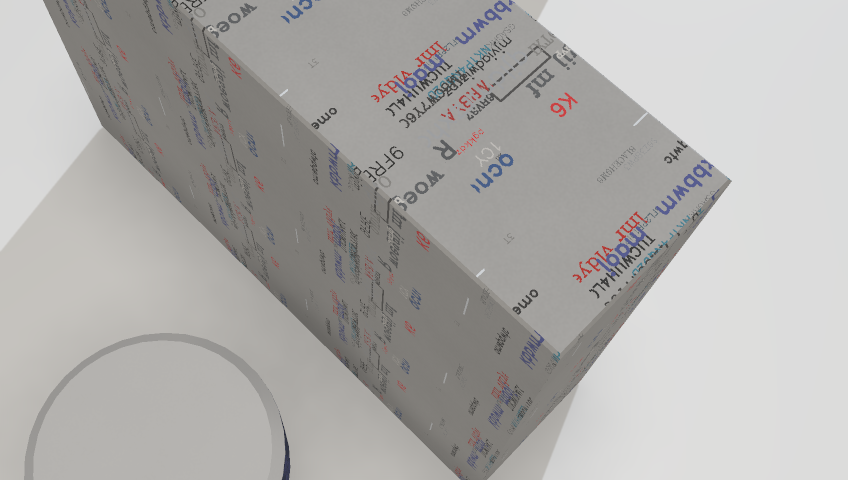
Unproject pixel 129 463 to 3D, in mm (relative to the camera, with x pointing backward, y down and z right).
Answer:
(-331, 73, -96)

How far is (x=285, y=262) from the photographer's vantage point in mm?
338

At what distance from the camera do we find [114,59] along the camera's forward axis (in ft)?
1.055

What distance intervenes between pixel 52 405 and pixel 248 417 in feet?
0.213

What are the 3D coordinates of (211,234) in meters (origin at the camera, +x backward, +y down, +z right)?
(-0.402, -0.002, -0.084)

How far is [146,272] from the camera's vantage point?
0.394 metres

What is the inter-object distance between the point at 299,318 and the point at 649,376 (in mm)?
136

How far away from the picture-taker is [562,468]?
1.226 ft

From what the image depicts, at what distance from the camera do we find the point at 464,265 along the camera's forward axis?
0.711 feet

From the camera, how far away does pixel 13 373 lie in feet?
1.232

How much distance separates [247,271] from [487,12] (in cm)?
18.8

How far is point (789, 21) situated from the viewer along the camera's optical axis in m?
0.459

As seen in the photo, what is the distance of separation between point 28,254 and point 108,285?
0.034 m

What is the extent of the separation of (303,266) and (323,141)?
102 millimetres

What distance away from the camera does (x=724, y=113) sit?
1.437ft

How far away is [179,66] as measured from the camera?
27.2cm

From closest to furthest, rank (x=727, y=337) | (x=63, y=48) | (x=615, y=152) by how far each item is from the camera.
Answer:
(x=615, y=152)
(x=727, y=337)
(x=63, y=48)

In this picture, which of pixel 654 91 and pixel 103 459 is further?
pixel 654 91

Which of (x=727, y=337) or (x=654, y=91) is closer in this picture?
(x=727, y=337)

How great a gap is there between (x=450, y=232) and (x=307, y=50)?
2.20 inches

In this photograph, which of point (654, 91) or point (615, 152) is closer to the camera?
point (615, 152)

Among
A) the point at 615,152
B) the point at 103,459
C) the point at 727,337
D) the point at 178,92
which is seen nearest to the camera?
the point at 615,152

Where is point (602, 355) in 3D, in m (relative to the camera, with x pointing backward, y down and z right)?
(-0.392, 0.045, 0.069)
